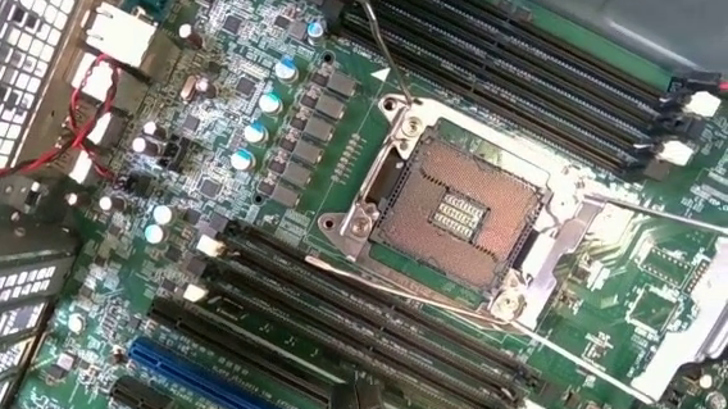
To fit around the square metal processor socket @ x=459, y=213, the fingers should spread 5.7cm.
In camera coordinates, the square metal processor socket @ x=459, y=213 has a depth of 21.3cm.
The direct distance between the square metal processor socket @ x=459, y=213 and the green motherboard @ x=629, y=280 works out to 7.7cm.
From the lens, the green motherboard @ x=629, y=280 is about 21.1cm away.
